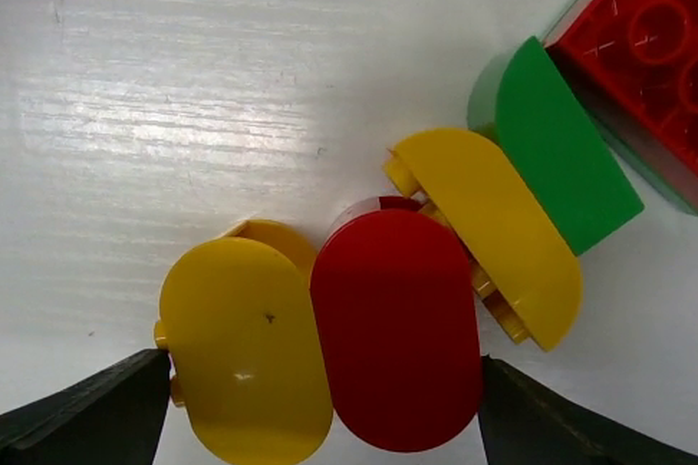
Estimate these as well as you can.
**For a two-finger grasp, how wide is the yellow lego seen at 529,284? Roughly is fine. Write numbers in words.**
Two centimetres.

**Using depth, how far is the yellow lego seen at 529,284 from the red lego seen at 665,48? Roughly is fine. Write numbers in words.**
Six centimetres.

